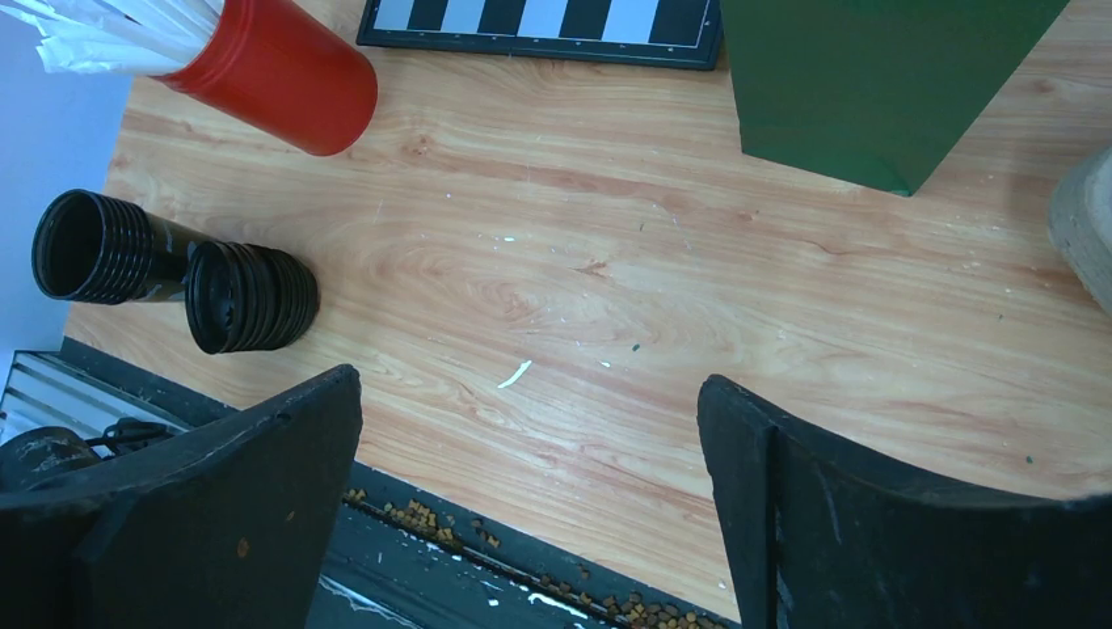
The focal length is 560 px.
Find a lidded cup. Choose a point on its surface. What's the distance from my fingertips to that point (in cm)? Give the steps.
Where the fingertips would meet: at (527, 379), depth: about 14.9 cm
Lidded cup: at (251, 296), depth: about 44.4 cm
Forward = object depth - fingertip depth = 44.4 - 14.9 = 29.5 cm
Right of the fingertips: about -23.2 cm
Down from the fingertips: about -2.9 cm
Straight-line distance = sqrt(forward^2 + right^2 + down^2) = sqrt(29.5^2 + (-23.2)^2 + (-2.9)^2) = 37.6 cm
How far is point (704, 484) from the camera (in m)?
0.376
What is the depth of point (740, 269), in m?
0.383
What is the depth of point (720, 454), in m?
0.126
